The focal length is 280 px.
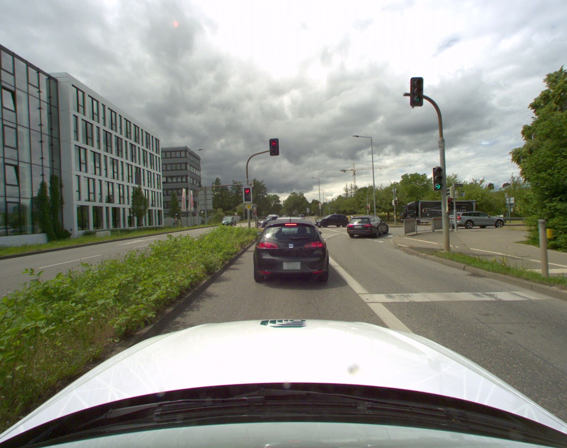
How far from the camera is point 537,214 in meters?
12.2

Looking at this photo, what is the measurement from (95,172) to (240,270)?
37696 mm

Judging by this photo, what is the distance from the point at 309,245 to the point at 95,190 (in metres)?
38.7

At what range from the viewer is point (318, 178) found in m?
67.3

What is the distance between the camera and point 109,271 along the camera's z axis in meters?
6.10

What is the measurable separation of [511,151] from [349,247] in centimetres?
1793

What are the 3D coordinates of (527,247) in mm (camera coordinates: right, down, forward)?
(10146, 952, 11813)

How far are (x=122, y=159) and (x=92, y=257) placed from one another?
3656 centimetres

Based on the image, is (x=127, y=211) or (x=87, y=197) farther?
(x=127, y=211)

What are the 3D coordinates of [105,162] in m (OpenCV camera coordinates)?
(-24.70, -8.45, 37.79)

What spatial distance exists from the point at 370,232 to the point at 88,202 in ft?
112

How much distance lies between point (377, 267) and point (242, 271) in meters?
3.88

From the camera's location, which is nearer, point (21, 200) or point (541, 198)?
point (541, 198)

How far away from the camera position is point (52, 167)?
3101 cm

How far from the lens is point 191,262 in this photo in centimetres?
721

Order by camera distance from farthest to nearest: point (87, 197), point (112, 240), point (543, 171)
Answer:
point (87, 197) > point (112, 240) > point (543, 171)

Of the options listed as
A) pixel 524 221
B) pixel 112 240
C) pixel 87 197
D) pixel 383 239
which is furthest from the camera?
pixel 87 197

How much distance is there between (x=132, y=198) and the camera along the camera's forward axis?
3598 centimetres

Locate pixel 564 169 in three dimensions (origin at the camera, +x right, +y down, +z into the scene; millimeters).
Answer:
(10072, -1924, 10079)

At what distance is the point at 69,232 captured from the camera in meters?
31.3

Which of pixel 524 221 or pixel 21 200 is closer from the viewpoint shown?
pixel 524 221

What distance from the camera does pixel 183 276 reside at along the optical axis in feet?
17.6

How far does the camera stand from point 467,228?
2367 cm
